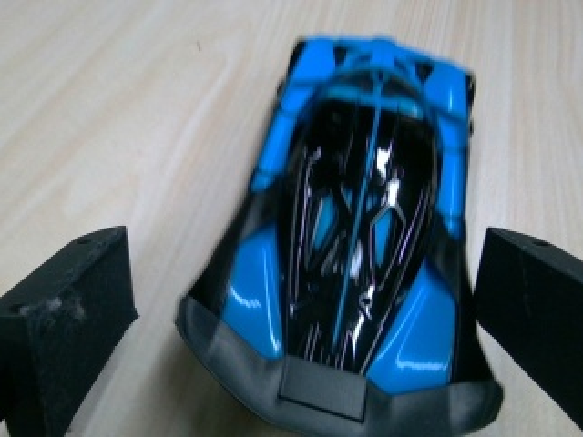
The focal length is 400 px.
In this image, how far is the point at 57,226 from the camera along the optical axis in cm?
12.8

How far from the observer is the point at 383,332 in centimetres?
9.1

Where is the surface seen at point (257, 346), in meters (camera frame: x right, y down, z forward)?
(-0.008, 0.029, 0.087)

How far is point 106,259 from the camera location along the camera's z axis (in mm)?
79

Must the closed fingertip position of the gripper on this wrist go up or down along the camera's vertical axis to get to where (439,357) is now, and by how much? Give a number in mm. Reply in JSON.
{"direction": "down", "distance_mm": 24}

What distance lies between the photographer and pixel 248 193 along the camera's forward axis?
10.7cm

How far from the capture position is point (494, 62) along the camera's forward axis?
18.7 cm

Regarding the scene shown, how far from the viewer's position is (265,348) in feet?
0.286

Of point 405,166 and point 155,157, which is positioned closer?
point 405,166

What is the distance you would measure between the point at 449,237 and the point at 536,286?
0.064 ft

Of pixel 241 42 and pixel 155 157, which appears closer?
pixel 155 157

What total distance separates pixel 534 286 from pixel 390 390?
0.036 m

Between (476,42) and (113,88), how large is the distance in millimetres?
170

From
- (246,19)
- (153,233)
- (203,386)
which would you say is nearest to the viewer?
(203,386)

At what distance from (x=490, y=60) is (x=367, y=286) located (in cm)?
14.8

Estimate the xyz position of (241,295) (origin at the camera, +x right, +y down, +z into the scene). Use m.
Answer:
(-0.012, 0.018, 0.092)

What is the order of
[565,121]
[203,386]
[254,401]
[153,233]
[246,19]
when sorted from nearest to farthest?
1. [254,401]
2. [203,386]
3. [153,233]
4. [565,121]
5. [246,19]

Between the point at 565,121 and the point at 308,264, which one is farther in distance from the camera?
the point at 565,121

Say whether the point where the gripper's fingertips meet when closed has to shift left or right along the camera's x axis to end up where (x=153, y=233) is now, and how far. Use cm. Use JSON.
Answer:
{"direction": "left", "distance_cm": 4.9}

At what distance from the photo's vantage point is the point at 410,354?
89 mm

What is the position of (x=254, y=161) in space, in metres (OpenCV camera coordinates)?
(-0.014, -0.022, 0.148)

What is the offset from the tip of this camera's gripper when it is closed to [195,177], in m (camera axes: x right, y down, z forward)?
(-0.038, -0.021, 0.030)

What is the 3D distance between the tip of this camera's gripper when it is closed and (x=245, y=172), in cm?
4.5

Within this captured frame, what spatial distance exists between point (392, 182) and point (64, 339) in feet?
0.276

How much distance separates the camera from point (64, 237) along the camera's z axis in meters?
0.126

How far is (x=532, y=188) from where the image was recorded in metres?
0.150

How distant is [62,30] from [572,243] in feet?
0.763
